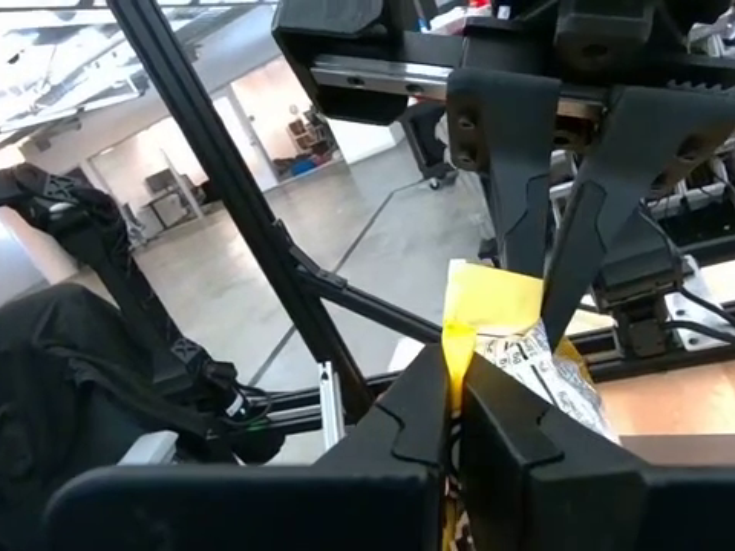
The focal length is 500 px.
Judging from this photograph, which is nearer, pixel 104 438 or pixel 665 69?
pixel 665 69

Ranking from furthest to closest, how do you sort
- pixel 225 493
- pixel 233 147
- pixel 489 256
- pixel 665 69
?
pixel 489 256 > pixel 233 147 > pixel 665 69 > pixel 225 493

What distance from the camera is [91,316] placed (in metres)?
1.068

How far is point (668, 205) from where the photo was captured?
1.916 metres

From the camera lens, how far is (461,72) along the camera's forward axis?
13.6 centimetres

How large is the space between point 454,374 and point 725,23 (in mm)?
2126

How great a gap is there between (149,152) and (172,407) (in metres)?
4.574

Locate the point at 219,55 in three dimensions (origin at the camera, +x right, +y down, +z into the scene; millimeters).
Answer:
(-1450, -2167, 4972)

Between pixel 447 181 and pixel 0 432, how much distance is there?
11.676 ft

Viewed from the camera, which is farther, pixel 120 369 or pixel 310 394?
pixel 120 369

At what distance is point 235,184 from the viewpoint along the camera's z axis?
548mm

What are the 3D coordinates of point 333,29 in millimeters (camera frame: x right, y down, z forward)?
(-10, -71, 144)

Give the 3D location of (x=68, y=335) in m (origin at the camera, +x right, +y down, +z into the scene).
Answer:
(-0.624, 0.127, 1.066)

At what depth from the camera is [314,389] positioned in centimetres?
76.2

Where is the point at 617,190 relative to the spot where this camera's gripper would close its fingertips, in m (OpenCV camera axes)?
(0.052, -0.043, 0.024)

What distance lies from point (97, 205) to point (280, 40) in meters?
0.598

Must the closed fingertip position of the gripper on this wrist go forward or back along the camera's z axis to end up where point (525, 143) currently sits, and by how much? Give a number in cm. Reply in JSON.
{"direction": "forward", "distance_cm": 2.9}

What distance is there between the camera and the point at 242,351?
10.425 feet

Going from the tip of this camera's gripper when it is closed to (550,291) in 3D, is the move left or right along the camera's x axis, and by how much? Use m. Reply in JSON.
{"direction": "right", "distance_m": 0.034}

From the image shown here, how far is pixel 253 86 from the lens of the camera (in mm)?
5153

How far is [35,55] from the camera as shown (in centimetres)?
431.5

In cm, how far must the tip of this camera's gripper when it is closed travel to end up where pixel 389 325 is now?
47.3

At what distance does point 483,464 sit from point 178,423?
3.487 ft

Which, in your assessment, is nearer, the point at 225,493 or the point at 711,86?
the point at 225,493

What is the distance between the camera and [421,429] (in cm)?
6.6

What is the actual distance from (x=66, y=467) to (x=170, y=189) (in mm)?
4418

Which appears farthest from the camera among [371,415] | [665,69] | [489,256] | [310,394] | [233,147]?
[489,256]
